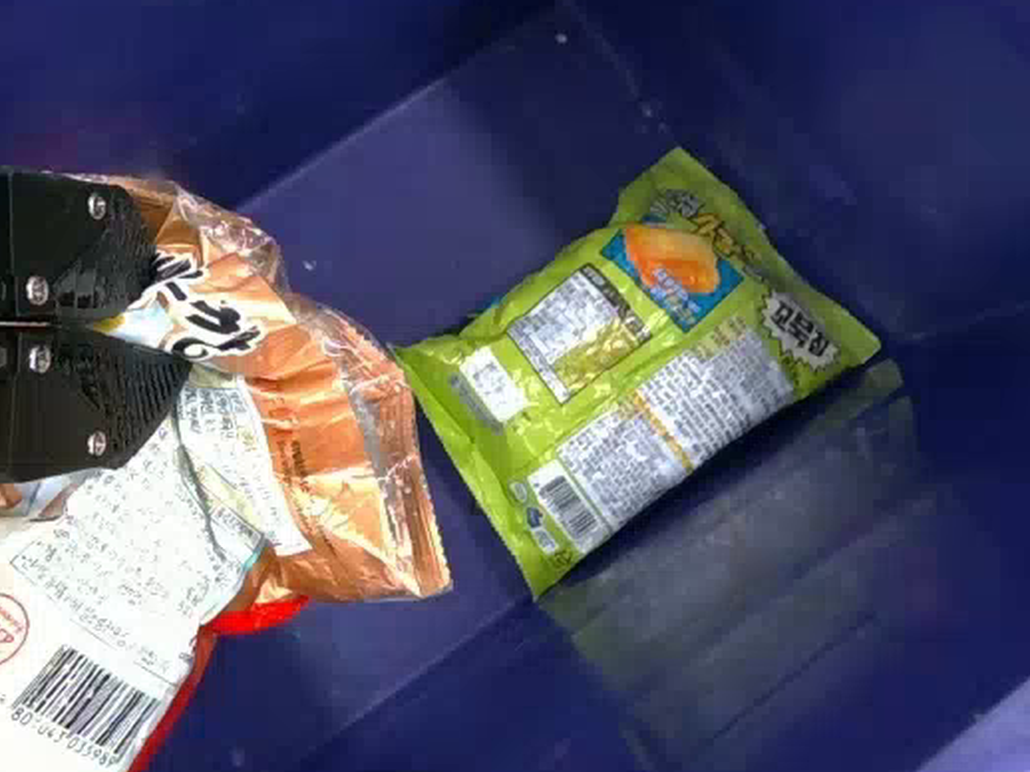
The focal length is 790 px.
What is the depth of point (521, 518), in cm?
26.6
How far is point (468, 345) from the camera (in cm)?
27.1
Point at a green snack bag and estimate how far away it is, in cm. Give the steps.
Pixel: (647, 365)
Opposite edges: (462, 477), (775, 251)
Size in pixels = sqrt((775 - 462)^2 + (477 - 251)^2) = 386 px
Actual size ≈ 13.7 cm
Depth = focal length * actual size / size in pixels = 790 * 13.7 / 386 = 28.0 cm
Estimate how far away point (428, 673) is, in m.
0.267
